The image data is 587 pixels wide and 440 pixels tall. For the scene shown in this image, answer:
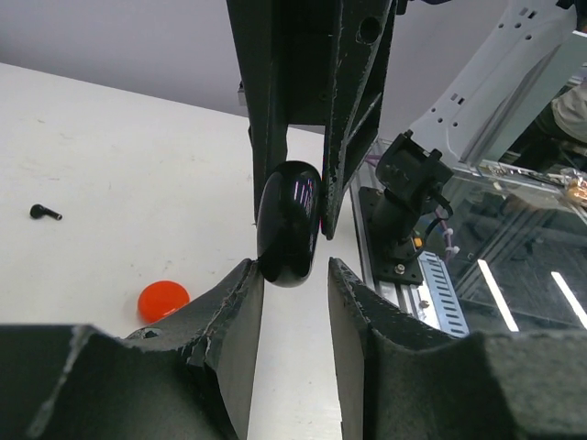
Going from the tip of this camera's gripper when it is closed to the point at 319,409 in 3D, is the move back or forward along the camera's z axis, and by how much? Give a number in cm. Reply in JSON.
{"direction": "forward", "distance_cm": 17.8}

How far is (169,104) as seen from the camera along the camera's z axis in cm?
68.0

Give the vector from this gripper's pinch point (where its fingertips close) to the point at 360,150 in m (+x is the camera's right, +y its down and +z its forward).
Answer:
(0.033, -0.054, 0.030)

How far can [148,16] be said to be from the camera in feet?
2.092

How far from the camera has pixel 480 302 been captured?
19.05 inches

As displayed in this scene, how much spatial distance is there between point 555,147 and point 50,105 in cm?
205.6

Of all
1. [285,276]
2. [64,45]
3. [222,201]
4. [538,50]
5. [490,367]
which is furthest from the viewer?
[64,45]

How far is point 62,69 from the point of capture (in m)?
0.702

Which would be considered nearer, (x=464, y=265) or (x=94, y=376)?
(x=94, y=376)

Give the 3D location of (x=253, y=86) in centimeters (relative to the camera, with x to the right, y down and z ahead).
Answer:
(-1.6, -5.5, 14.4)

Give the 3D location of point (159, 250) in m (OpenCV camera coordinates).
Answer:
(-0.158, 0.032, 0.419)

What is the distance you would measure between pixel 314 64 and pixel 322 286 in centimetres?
30.6

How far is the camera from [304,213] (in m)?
0.125

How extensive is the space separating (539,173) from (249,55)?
0.928 metres

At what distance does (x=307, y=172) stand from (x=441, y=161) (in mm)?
346

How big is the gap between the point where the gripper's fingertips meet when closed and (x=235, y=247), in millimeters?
310

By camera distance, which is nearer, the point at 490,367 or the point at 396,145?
the point at 490,367

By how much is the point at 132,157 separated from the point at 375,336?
0.546 meters

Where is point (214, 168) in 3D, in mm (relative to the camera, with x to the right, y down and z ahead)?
(-125, -87, 564)

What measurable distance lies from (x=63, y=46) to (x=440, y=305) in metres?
0.797

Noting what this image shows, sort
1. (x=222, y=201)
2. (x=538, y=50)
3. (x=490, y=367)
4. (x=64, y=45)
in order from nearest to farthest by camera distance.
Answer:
(x=490, y=367) → (x=538, y=50) → (x=222, y=201) → (x=64, y=45)

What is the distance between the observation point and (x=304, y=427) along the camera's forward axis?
31.2 centimetres

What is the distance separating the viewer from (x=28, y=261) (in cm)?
36.9

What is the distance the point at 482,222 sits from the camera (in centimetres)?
63.7

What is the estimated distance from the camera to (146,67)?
2.283 feet

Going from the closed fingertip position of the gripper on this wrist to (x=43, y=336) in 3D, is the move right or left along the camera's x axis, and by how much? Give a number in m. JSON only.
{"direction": "left", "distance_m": 0.024}

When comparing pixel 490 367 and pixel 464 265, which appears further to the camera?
pixel 464 265
